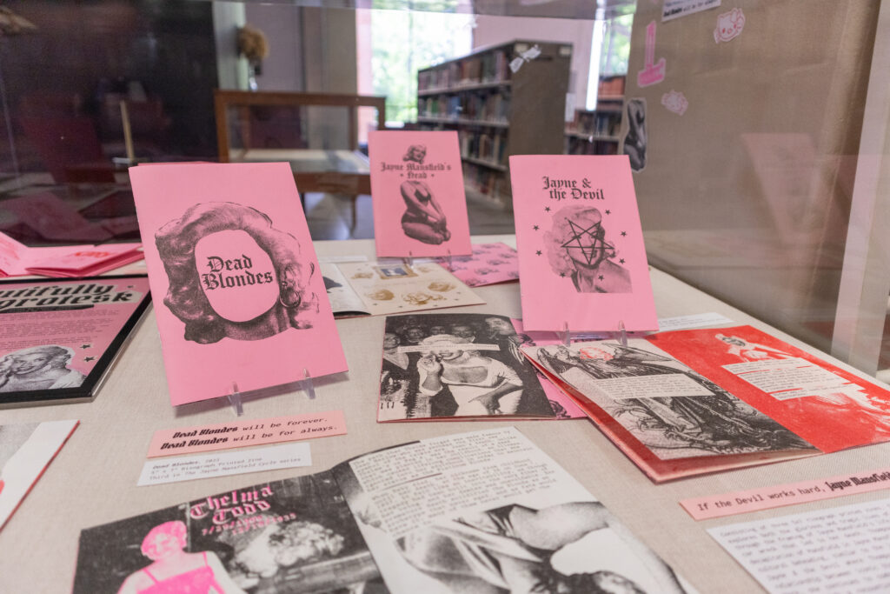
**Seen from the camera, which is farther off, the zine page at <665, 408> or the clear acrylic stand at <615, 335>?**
The clear acrylic stand.

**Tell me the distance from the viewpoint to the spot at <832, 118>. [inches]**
23.2 in.

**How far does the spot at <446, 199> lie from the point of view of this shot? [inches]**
32.4 in.

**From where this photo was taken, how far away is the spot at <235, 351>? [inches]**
18.7 in.

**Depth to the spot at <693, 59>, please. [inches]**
30.0 in.

